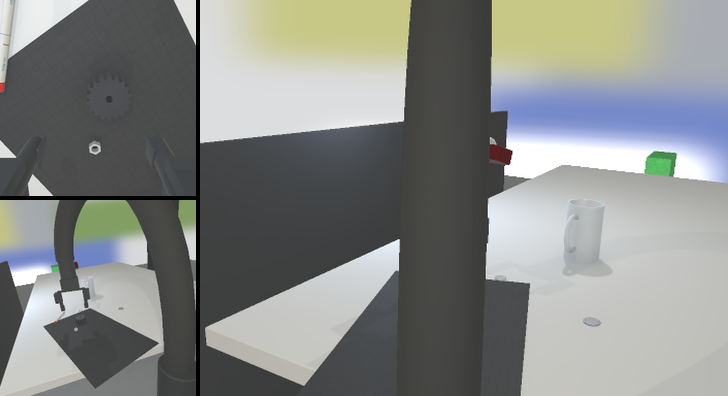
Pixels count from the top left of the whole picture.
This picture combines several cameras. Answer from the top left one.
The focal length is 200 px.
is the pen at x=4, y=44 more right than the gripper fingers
no
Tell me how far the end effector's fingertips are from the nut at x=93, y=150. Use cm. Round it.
8cm
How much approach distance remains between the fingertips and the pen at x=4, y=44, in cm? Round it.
6cm
